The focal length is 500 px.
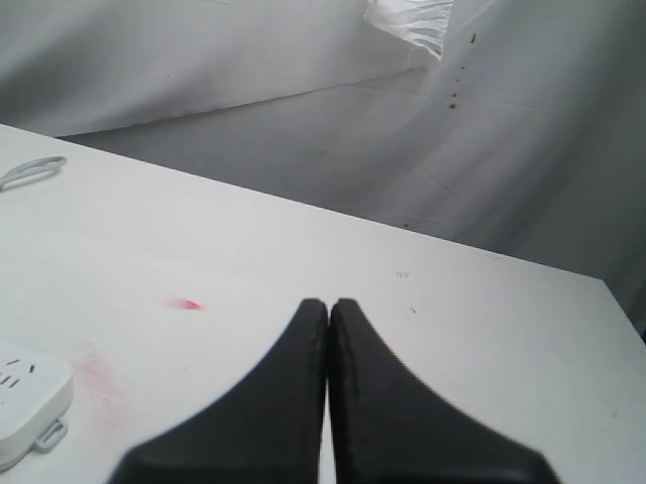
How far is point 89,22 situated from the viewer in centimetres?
89.9

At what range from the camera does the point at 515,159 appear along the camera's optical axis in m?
0.955

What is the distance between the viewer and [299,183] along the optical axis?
1.034 meters

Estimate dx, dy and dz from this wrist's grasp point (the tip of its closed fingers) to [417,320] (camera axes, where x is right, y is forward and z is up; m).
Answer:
(0.096, 0.390, -0.069)

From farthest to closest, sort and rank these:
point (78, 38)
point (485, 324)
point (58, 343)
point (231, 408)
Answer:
1. point (78, 38)
2. point (485, 324)
3. point (58, 343)
4. point (231, 408)

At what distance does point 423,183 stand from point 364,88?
0.223 meters

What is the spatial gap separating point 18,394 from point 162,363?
0.106 meters

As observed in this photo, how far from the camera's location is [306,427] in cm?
6.4

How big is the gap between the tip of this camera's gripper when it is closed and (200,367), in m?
0.300

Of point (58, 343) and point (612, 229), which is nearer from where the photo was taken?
point (58, 343)

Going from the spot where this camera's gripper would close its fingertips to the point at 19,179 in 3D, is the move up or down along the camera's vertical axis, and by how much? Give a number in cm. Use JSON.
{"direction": "up", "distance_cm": 8.2}

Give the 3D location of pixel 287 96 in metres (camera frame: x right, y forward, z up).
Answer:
(-0.067, 0.954, 0.238)

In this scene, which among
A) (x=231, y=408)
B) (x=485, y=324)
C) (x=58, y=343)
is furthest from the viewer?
(x=485, y=324)

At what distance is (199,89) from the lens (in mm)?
957

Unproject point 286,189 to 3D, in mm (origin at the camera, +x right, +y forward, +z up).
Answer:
(-76, 1043, 66)

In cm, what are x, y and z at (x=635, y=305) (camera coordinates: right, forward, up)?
(62.2, 99.9, -16.9)

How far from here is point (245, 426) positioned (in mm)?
63

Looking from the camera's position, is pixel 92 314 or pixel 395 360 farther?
pixel 92 314

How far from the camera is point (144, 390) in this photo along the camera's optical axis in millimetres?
361

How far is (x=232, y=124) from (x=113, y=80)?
0.233 metres

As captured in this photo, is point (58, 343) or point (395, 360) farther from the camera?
point (58, 343)

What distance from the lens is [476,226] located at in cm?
102.6

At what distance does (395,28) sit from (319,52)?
0.149m

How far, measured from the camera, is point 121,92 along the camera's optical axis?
960 mm

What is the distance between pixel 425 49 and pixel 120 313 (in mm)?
678

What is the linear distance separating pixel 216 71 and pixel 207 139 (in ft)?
0.454

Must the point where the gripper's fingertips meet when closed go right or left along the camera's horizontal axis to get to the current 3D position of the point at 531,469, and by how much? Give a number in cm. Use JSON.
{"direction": "right", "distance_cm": 2.0}
